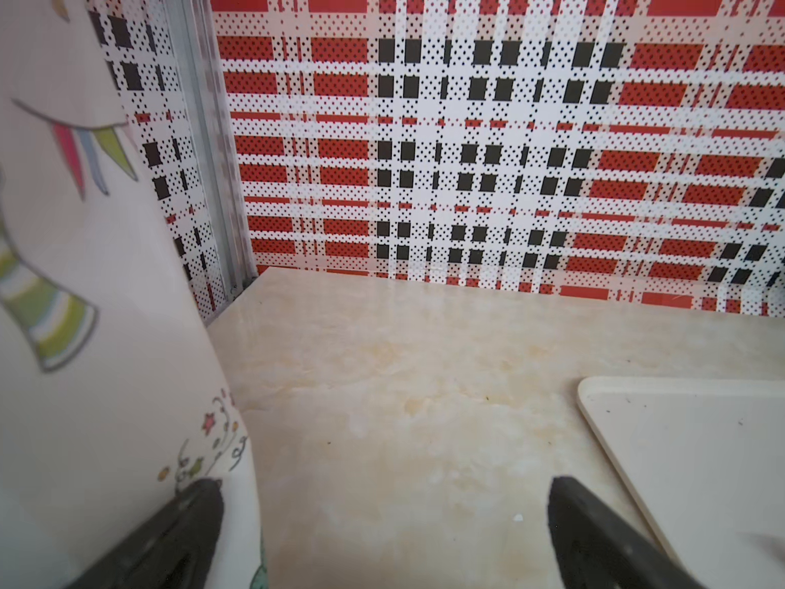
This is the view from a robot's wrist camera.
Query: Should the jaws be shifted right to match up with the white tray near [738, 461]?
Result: Yep.
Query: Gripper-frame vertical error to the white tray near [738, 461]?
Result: 13.3 cm down.
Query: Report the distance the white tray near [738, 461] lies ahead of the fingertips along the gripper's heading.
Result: 11.9 cm.
